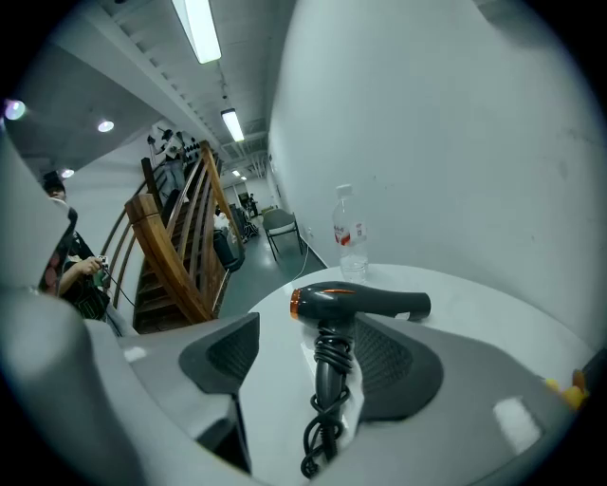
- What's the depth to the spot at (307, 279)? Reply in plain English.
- The range from the camera to the spot at (307, 279) is 0.406 m.
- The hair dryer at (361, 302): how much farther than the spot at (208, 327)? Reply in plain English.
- Depth-wise, the hair dryer at (361, 302) exceeds the spot at (208, 327) by 0.124 m.
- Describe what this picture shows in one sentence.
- A gripper's two jaws reach over a round white table holding a hair dryer and a plastic bottle, with a wooden staircase, a chair and people in the background.
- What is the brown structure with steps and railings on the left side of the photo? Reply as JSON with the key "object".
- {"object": "staircase"}
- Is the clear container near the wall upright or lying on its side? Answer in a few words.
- Standing upright
